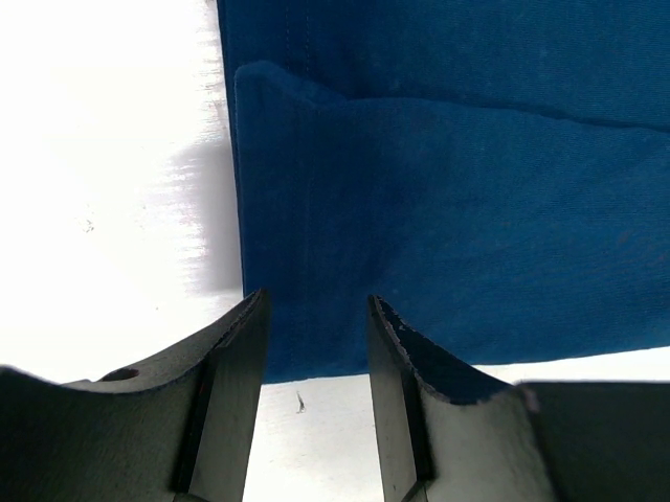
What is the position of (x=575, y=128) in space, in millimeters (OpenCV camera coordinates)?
(92, -48, 155)

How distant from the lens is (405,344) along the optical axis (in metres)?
0.096

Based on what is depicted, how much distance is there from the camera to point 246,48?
131 mm

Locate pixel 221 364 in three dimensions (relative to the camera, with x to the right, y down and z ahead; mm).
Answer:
(-24, 24, 88)

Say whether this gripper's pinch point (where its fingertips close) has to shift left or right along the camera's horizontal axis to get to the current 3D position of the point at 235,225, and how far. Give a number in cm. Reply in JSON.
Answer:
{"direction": "left", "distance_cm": 3.2}

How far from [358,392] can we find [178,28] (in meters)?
0.169

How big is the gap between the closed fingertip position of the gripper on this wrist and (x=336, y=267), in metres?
0.023

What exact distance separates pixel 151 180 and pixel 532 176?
14.5 cm

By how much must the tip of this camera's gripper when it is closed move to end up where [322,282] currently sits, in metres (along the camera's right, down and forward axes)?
(0.002, -0.006, 0.019)

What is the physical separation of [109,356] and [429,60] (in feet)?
0.563

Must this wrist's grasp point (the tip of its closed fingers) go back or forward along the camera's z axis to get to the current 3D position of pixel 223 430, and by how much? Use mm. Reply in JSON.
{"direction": "back", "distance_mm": 59}

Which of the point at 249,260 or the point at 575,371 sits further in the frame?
the point at 575,371

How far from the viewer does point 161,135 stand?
0.139m

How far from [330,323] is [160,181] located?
8.8cm

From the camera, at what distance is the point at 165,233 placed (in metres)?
0.153

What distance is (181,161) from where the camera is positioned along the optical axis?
0.472 feet

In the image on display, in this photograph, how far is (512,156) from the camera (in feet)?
0.514

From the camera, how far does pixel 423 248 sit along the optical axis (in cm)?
16.9

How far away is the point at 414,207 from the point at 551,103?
2.59 inches

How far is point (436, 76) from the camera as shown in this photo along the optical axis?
0.478 ft

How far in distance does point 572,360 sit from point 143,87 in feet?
0.772

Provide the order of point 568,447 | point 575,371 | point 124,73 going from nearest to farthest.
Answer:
point 568,447, point 124,73, point 575,371

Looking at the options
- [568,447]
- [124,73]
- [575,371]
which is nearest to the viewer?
[568,447]

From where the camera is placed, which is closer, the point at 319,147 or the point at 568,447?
the point at 568,447

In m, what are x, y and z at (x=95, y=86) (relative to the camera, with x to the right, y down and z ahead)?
(-0.076, -0.054, 0.130)

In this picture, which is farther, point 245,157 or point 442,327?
point 442,327

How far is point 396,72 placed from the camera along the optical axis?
0.469ft
